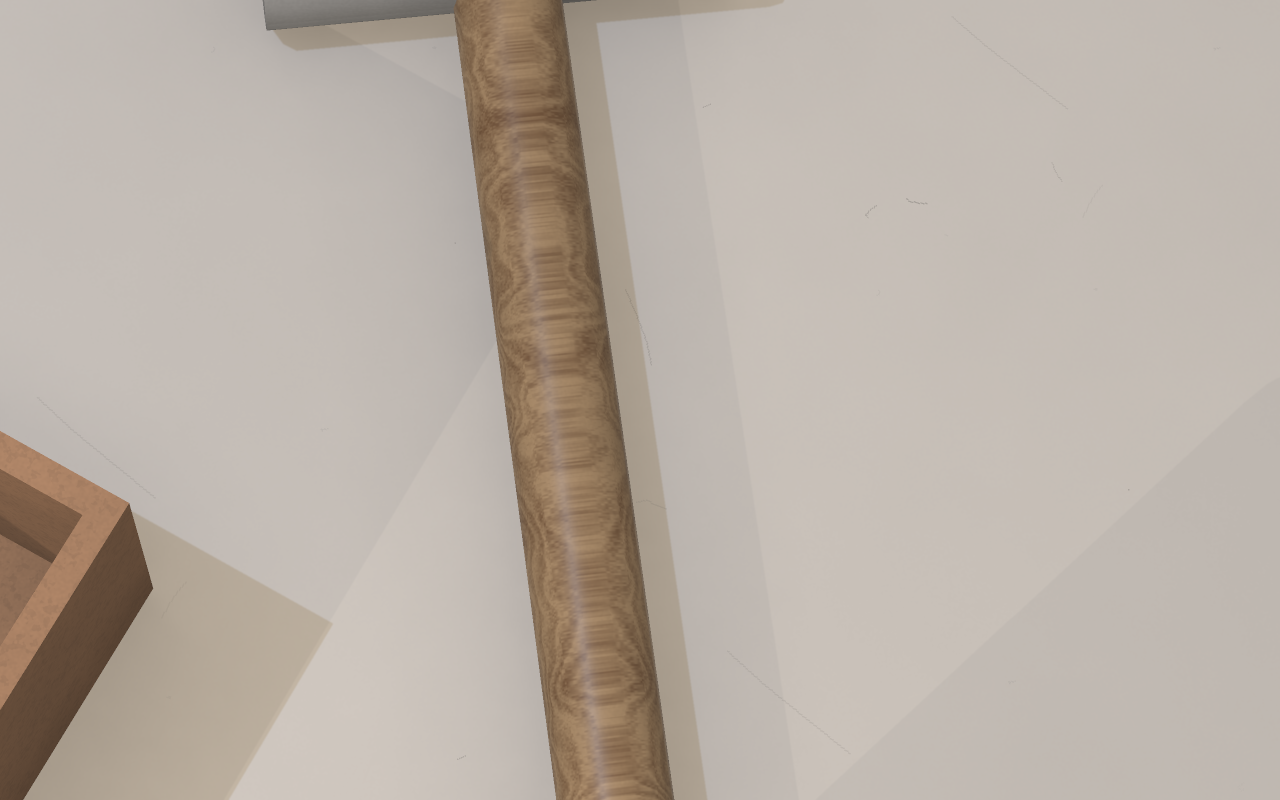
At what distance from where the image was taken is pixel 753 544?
695 mm

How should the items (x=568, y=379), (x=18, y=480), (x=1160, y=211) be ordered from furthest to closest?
1. (x=1160, y=211)
2. (x=568, y=379)
3. (x=18, y=480)

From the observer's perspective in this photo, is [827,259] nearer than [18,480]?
No

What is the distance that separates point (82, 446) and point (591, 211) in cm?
12.4

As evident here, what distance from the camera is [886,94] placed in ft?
2.388

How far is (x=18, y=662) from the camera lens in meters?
0.597

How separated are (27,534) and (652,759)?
0.140m

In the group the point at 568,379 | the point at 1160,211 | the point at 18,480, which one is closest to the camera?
the point at 18,480

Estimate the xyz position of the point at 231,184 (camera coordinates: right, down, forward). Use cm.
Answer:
(-9.3, -4.9, 70.8)

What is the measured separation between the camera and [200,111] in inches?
28.03

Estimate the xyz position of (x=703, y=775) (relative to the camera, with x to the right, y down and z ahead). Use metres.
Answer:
(0.014, 0.082, 0.679)

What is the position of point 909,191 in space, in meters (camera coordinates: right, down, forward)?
(0.062, -0.048, 0.722)

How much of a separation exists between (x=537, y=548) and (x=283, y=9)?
0.447 ft

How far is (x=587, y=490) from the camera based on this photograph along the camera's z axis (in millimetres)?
669

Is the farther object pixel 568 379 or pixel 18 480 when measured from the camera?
pixel 568 379

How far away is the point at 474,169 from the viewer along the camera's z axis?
2.295 feet

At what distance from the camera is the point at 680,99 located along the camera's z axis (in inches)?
28.47

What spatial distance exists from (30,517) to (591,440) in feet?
0.394

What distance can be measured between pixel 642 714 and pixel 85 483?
13.0cm

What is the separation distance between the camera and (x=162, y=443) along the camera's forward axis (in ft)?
2.262

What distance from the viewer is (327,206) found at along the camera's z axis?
0.708 meters

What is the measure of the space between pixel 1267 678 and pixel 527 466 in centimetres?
17.3

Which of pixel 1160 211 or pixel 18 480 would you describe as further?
pixel 1160 211
